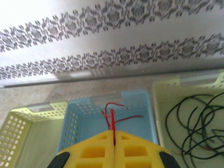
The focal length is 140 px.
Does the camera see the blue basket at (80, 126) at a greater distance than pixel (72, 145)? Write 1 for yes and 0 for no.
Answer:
1
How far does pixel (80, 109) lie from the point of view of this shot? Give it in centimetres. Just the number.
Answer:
38.4
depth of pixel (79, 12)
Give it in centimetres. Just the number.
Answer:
33.5
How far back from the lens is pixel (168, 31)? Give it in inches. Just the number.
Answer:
13.6
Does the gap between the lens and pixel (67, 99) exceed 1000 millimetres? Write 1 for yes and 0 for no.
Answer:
0
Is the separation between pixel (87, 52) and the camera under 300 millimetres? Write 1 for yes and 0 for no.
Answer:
0
